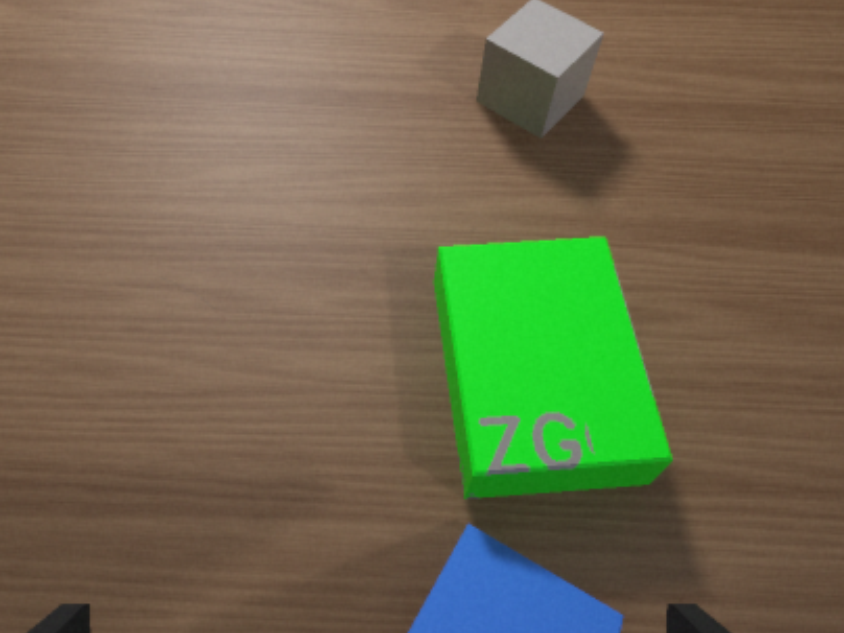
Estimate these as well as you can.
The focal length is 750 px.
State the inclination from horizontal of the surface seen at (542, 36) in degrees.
0 deg
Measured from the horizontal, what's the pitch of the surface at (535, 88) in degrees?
90 deg
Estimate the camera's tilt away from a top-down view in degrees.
30 deg
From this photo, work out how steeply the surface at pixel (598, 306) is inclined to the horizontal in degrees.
0 deg
